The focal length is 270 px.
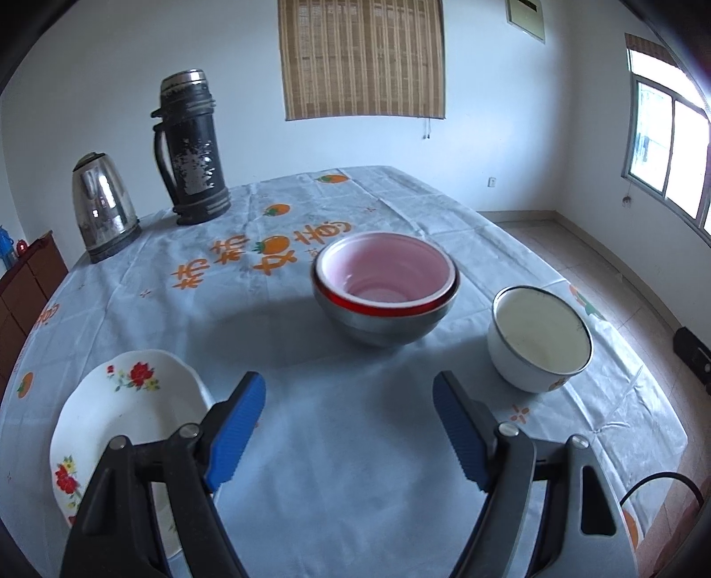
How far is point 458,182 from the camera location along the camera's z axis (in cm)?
203.2

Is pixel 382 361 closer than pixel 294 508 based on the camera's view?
No

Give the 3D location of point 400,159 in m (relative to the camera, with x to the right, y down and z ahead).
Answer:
(0.395, -1.078, 1.802)

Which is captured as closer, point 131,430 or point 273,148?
point 131,430

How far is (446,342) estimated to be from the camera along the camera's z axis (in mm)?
240

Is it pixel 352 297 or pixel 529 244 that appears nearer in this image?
pixel 352 297

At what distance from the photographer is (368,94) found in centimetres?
144.7

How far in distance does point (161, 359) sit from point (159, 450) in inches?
5.84

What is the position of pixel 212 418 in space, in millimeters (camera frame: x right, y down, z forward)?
(-45, 38, 77)

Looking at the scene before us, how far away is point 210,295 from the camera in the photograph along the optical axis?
30.3 cm

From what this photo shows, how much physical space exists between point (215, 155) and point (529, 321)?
59.8 centimetres

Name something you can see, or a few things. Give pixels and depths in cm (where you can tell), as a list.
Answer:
- floral plate (120,414)
- pink-lined steel bowl (385,288): 26.9 cm

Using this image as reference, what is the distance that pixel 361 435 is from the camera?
179mm

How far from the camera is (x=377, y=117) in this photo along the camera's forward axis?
156.3cm

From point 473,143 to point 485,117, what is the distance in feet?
0.93

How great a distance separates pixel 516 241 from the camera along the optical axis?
15.29 inches

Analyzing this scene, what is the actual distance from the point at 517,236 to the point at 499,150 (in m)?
0.83

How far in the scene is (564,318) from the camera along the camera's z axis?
0.651ft
